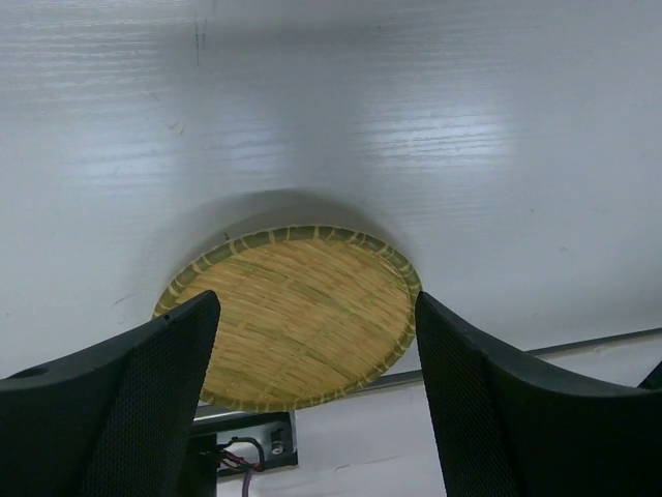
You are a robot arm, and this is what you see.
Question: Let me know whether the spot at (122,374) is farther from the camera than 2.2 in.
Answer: yes

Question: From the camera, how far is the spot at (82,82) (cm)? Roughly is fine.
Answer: 17 cm

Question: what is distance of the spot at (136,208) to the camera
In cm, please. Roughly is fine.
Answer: 21 cm

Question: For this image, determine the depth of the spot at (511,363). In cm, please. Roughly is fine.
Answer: 8 cm

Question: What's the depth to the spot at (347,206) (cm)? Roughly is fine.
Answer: 24 cm

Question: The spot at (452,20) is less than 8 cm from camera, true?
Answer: no

